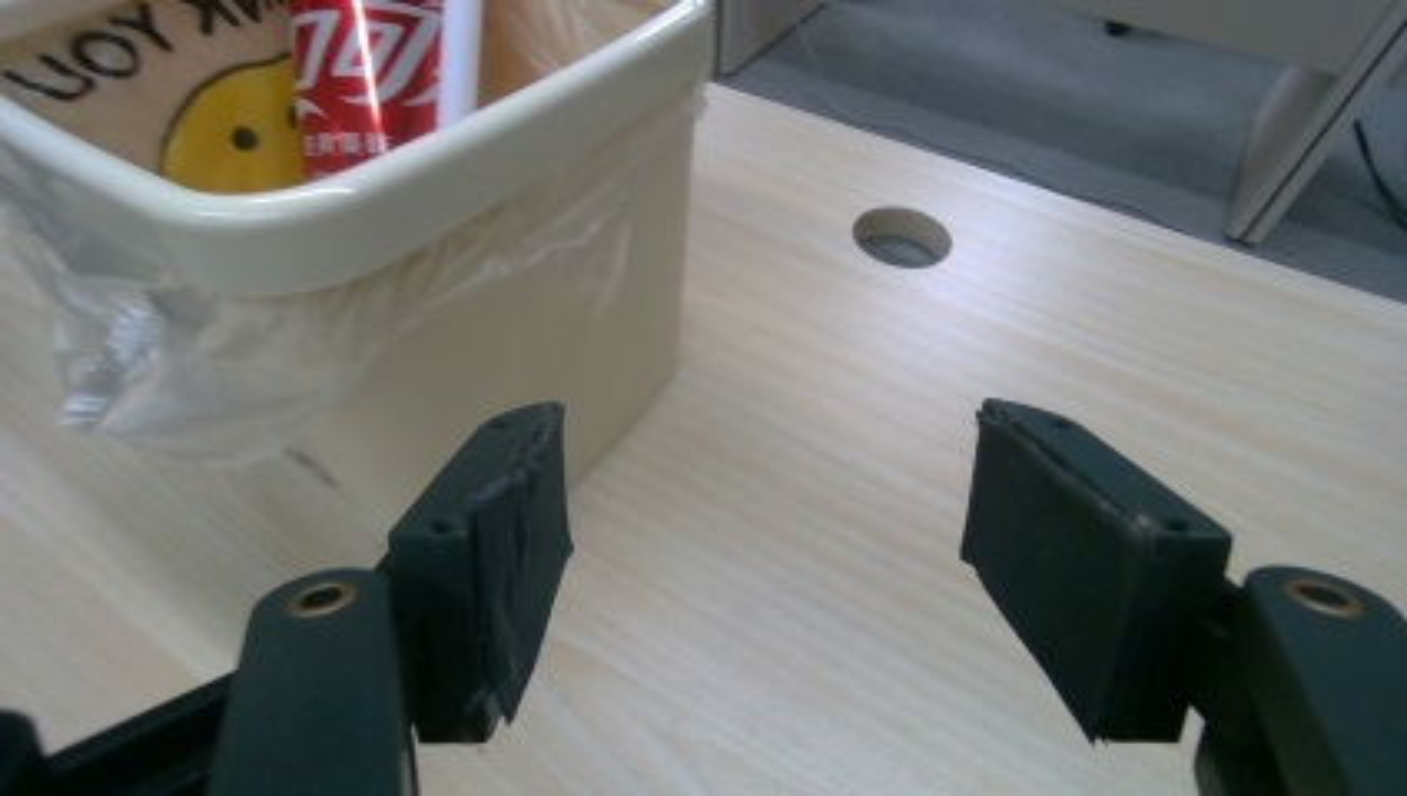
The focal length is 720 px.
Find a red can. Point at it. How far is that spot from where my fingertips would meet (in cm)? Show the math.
Where the fingertips would meet: at (758, 453), depth ≈ 11.2 cm
Red can: at (363, 41), depth ≈ 21.9 cm
Forward = object depth - fingertip depth = 21.9 - 11.2 = 10.7 cm
Right of the fingertips ≈ -11.2 cm
Down from the fingertips ≈ -11.8 cm
Straight-line distance = √(forward² + right² + down²) = √(10.7² + (-11.2)² + (-11.8)²) = 19.5 cm
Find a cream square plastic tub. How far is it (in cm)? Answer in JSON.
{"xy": [545, 336], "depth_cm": 20.2}
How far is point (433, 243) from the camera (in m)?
0.148
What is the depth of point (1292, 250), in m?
1.390
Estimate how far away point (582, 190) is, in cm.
17.9
